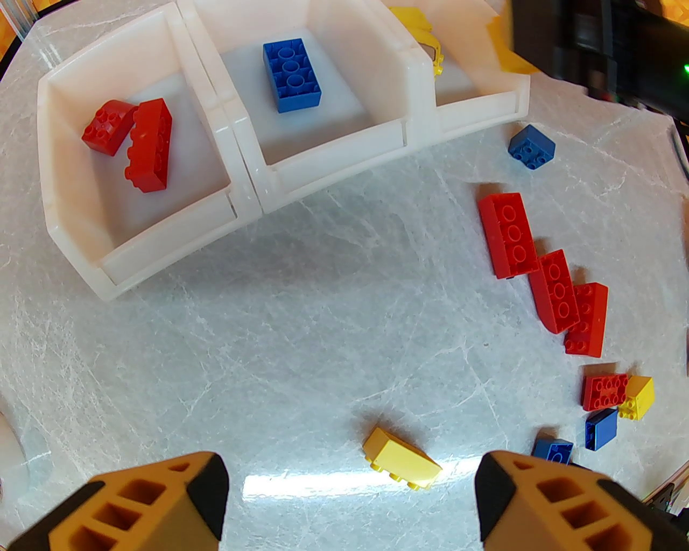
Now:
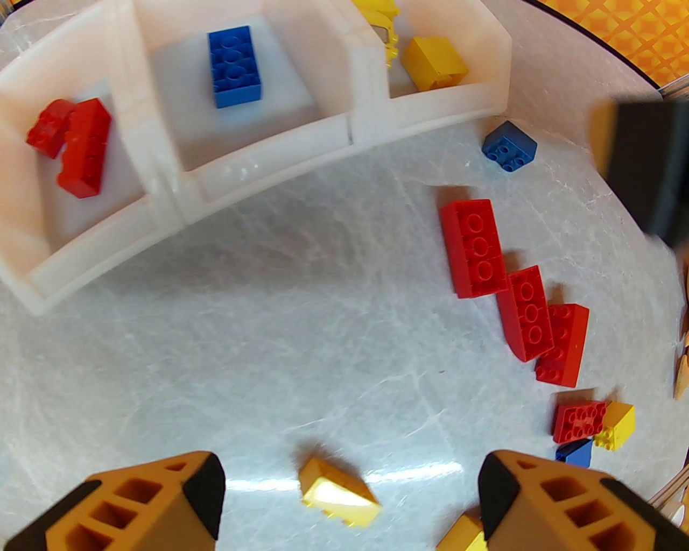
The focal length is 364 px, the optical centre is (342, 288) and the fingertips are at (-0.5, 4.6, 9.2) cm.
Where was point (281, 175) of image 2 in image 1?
[346, 171]
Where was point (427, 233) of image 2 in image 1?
[468, 223]
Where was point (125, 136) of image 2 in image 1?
[214, 131]
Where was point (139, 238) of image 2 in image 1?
[219, 225]
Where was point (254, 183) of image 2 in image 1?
[324, 178]
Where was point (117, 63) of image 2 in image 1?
[194, 64]
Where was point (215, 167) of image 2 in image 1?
[292, 162]
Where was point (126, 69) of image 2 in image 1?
[205, 70]
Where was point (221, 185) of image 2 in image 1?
[297, 179]
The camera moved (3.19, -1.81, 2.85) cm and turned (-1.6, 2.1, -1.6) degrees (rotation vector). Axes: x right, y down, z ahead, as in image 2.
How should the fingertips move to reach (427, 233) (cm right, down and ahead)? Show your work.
Same point in image 1: (468, 223)
Lens distortion: too large to triangulate
Depth by eye ≈ 24.2 cm
Right of the camera ≈ 5.8 cm
Down from the camera ≈ -3.8 cm
Offset = (right, down, depth) - fingertips = (5.8, -3.8, 24.2) - (-0.5, 4.6, 9.2) = (6.3, -8.4, 15.0) cm
Would the fingertips close on that exact spot? no
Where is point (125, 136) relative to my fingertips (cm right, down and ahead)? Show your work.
Same point in image 1: (214, 131)
Lens distortion: too large to triangulate
Depth by eye ≈ 13.4 cm
Right of the camera ≈ -10.3 cm
Down from the camera ≈ -7.1 cm
Offset = (right, down, depth) - fingertips = (-10.3, -7.1, 13.4) - (-0.5, 4.6, 9.2) = (-9.8, -11.7, 4.2) cm
Would the fingertips close on that exact spot? no
